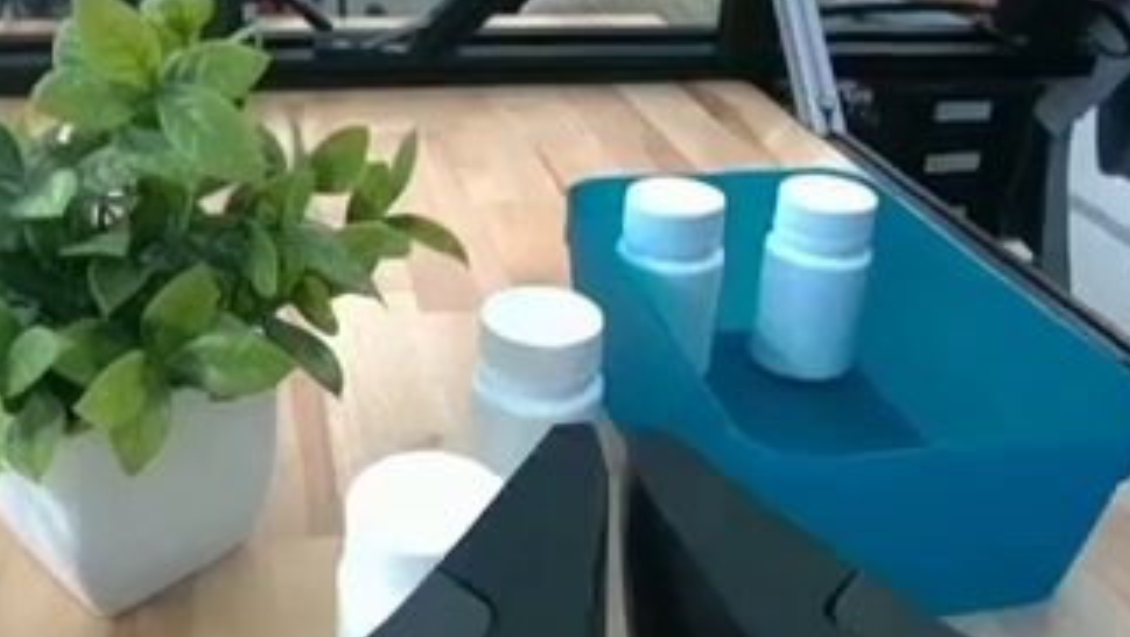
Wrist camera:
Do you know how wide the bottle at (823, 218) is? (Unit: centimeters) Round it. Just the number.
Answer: 4
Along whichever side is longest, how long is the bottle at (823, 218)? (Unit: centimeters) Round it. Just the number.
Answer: 8
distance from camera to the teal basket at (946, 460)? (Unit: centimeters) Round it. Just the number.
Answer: 29
